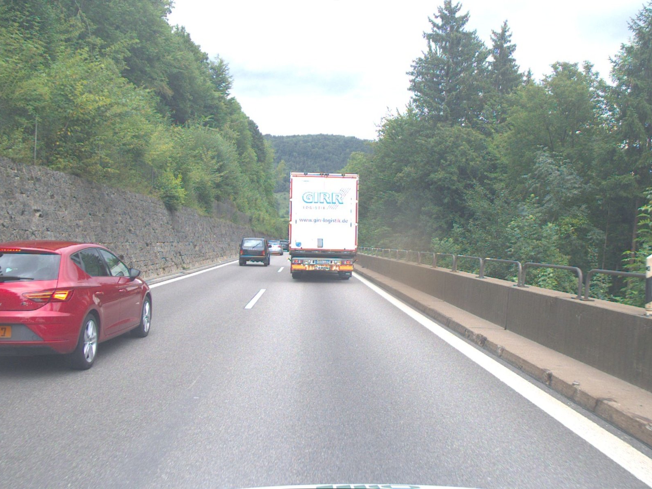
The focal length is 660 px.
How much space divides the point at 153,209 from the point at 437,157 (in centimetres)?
2852

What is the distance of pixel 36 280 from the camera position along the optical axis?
21.3ft

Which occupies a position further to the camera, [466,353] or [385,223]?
[385,223]

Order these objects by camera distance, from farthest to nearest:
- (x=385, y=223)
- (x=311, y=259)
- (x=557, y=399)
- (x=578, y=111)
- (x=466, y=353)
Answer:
1. (x=385, y=223)
2. (x=578, y=111)
3. (x=311, y=259)
4. (x=466, y=353)
5. (x=557, y=399)

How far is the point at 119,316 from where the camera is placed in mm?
8686

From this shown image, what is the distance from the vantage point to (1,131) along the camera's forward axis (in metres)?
15.4

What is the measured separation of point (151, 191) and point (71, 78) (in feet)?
36.3

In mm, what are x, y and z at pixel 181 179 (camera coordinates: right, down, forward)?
(-7053, -3041, 32118)

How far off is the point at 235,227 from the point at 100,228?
39.3 m

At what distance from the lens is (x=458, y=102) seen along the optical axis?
5467 cm

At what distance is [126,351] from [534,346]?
5580mm

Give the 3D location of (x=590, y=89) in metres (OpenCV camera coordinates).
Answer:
(12.16, -6.81, 30.06)

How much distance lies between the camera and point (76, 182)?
18.8 meters

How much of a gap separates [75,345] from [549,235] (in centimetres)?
2057

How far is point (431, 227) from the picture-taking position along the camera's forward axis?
153 ft

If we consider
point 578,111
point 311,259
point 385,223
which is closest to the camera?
point 311,259

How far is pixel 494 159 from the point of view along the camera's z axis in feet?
151

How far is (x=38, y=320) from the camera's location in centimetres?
618

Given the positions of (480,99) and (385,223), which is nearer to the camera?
(480,99)

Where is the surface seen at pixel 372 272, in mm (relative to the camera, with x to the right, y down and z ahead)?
(2148, 1214, 30419)

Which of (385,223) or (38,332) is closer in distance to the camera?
(38,332)

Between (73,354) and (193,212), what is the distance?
3143 cm

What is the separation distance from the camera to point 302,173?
23.8 meters
